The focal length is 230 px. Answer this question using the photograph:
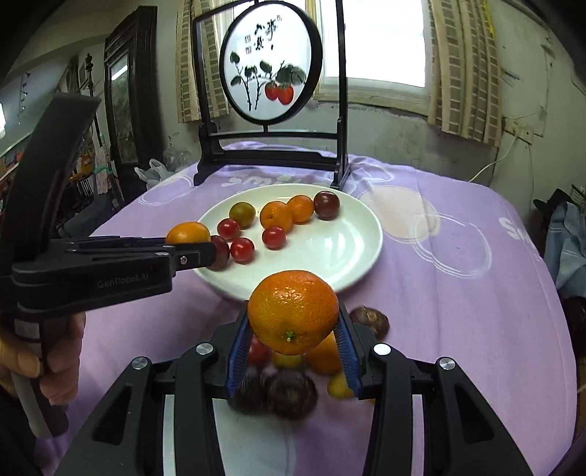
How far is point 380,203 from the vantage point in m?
0.38

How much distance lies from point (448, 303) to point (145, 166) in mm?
1721

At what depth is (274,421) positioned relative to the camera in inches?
5.71

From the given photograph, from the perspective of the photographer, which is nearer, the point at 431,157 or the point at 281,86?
the point at 281,86

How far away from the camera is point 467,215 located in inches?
13.06

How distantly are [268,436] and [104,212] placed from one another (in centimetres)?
208.6

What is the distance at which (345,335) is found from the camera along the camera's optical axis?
0.290 feet

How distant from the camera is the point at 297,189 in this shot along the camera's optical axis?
0.39 metres

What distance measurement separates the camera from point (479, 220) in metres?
0.32

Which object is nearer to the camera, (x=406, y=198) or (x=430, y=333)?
(x=430, y=333)

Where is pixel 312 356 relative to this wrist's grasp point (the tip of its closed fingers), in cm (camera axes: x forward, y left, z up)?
(4.0, -1.4, -5.1)

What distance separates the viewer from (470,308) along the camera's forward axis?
200mm

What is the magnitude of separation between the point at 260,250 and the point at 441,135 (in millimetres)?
983

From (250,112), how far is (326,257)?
39.2 cm

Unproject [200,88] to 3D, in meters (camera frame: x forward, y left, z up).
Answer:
(0.413, 0.229, 0.395)

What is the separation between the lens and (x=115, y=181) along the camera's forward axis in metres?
1.36

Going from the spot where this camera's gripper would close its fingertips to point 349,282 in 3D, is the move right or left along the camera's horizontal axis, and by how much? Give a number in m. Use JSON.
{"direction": "right", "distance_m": 0.051}

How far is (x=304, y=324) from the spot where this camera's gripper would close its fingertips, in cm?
3.9

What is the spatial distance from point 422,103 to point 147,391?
3.693 feet

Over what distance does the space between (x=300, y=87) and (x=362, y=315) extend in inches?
14.99

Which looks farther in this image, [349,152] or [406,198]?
[349,152]

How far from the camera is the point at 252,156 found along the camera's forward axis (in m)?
0.51

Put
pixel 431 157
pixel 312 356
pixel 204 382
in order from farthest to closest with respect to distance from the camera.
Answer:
pixel 431 157
pixel 312 356
pixel 204 382

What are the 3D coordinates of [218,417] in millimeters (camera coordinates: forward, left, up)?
(146, 65, -144)

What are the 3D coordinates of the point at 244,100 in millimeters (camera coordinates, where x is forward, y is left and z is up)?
(434, 115, 348)

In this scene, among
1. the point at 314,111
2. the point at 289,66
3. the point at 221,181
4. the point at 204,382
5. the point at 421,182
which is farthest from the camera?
the point at 314,111

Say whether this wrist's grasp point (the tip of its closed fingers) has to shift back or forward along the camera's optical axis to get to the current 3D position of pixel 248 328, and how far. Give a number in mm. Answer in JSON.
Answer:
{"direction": "back", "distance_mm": 28}
